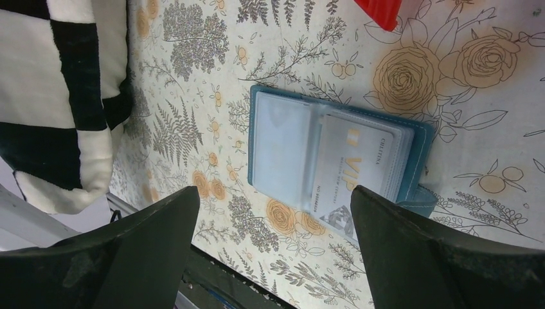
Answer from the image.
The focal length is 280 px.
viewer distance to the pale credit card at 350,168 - 199 millimetres
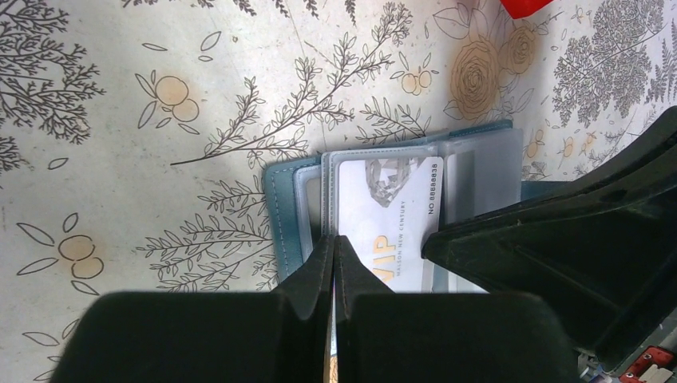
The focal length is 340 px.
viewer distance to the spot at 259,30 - 126 millimetres
